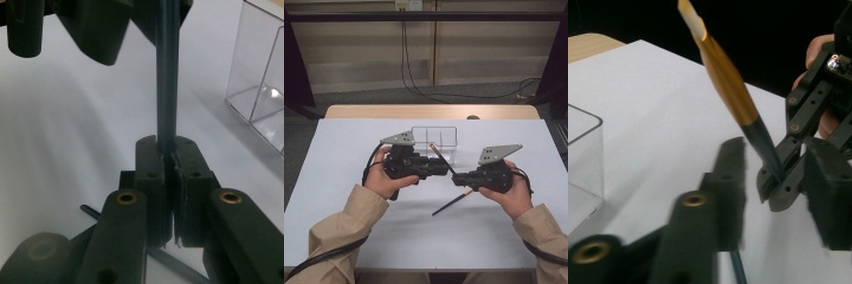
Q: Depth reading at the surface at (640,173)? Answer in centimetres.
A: 27.3
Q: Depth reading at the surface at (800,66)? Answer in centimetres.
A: 81.9
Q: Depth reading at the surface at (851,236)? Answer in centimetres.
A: 7.2
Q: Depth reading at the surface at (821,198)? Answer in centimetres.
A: 7.9
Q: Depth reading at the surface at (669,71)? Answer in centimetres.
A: 45.8
